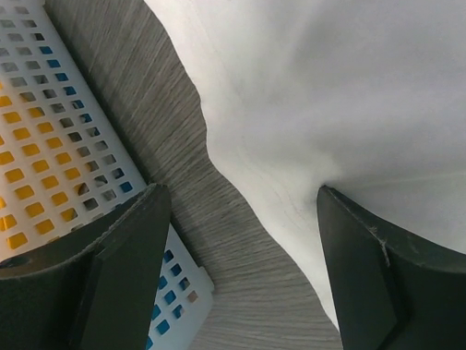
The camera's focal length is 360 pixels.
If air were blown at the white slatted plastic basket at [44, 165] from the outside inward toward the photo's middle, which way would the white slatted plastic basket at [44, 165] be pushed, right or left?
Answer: Right.
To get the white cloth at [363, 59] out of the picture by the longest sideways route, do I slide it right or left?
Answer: Left.
